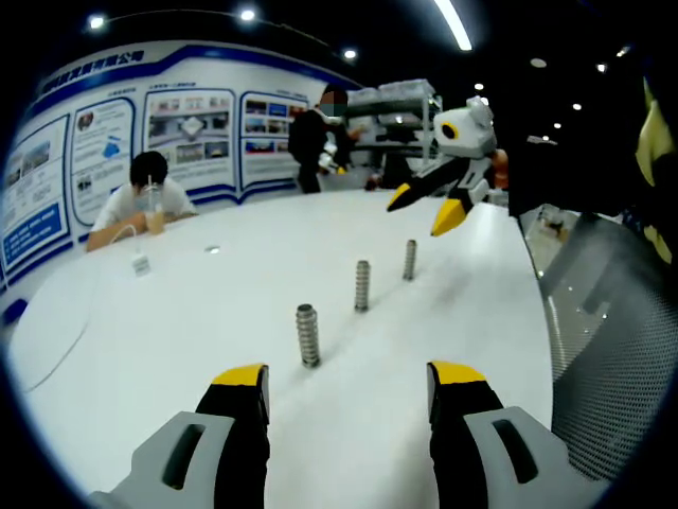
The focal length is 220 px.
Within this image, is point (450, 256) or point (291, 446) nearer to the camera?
point (291, 446)

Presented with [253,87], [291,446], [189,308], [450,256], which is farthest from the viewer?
[253,87]

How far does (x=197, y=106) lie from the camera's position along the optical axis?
1362 millimetres

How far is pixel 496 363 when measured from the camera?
159mm

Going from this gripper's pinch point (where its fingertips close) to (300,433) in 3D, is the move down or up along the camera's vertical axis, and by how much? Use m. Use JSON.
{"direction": "down", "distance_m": 0.056}

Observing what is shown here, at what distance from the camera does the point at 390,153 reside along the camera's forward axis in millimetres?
2318

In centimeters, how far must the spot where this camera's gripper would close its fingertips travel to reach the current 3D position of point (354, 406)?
5.1

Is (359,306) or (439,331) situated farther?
(359,306)

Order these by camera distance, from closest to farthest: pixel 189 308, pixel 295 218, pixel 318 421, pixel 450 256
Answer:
pixel 318 421 < pixel 189 308 < pixel 450 256 < pixel 295 218

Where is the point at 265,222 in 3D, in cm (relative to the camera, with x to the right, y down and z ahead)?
(-24.3, -11.9, 66.0)

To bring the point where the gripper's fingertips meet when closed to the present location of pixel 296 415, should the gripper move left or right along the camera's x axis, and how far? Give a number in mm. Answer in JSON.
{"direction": "left", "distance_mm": 37}

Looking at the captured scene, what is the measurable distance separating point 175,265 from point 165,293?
0.12 meters

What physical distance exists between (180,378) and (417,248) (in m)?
0.44

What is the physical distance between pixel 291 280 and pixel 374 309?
128 mm

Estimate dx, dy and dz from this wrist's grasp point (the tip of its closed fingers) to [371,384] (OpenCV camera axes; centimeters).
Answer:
(1.8, 3.8, 4.0)

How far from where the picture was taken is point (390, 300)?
10.54 inches

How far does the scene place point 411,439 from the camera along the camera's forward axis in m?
0.11

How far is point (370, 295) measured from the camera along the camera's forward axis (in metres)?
0.28

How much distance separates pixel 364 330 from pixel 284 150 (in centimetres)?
255.4

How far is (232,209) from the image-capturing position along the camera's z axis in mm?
917

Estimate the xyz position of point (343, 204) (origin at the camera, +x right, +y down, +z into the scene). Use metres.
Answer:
(-0.001, -0.245, 0.952)

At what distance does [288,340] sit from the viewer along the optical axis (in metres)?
0.20

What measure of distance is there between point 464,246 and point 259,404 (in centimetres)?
50.1

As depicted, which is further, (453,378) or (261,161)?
(261,161)

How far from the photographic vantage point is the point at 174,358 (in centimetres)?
15.6

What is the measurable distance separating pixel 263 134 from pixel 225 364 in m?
2.46

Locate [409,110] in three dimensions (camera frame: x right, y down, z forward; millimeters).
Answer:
(797, -1826, 2215)
